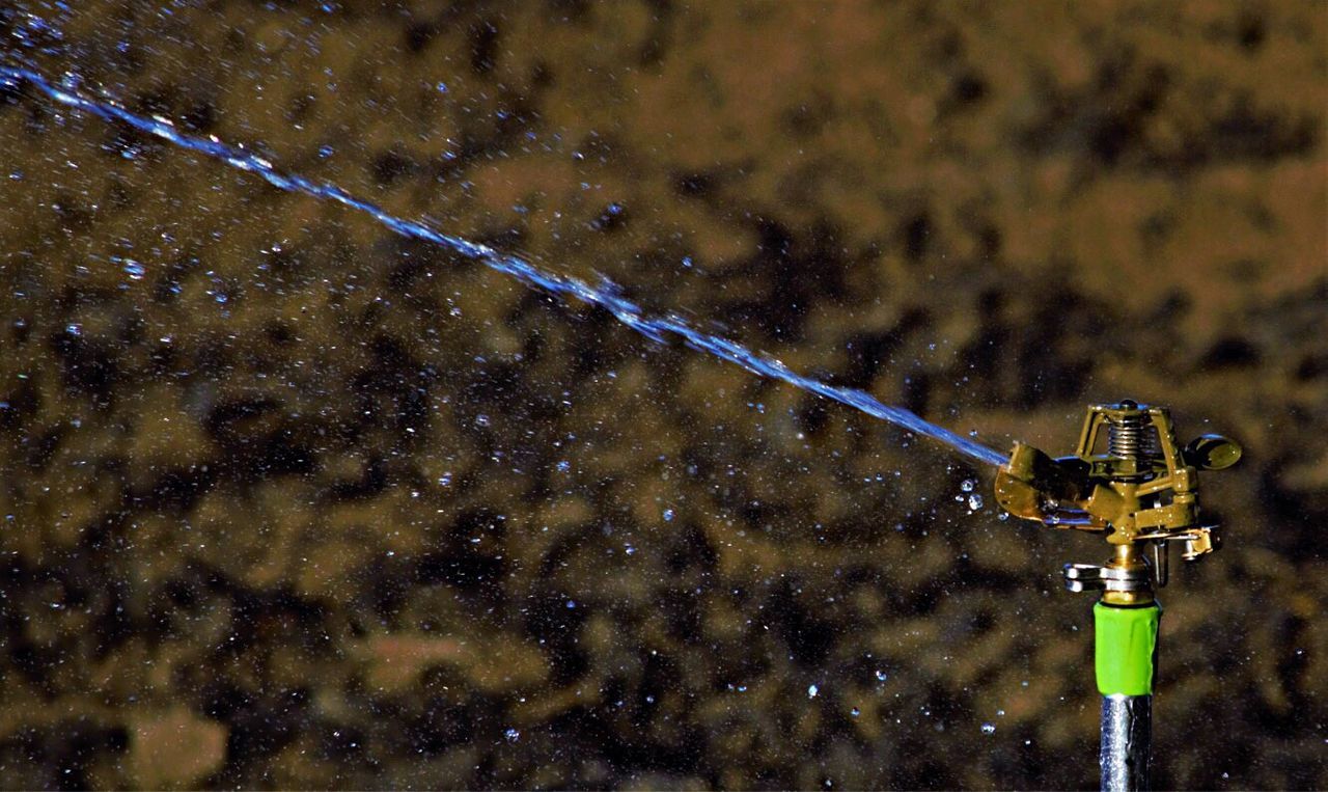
Could a parallel gripper set to 20 centimetres close around the sprinkler nozzle?
A) Yes B) No
A)
Could you tell me whether the green plastic collar would fit into a gap 6.1 centimetres wide?
A) No B) Yes
B)
I'm curious how long the green plastic collar is.
A) 2 centimetres B) 4 centimetres
B)
what's the real distance the green plastic collar near x=1125, y=649 to the sprinkler nozzle near x=1121, y=493
A) 7 centimetres B) 11 centimetres
A)
